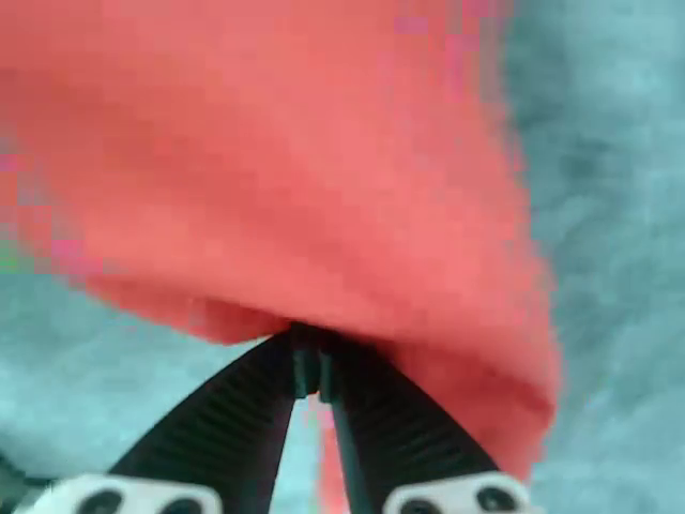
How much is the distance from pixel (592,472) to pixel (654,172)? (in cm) A string stretched from pixel (592,472) to pixel (654,172) would measure 10.5 cm.
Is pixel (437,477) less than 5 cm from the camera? No.
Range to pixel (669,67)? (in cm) From the viewpoint of this photo, pixel (669,67) is 7.9 cm away.
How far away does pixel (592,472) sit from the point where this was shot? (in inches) The z-distance from the camera to pixel (592,472) is 5.9 in.
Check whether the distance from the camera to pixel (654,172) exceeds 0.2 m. No.
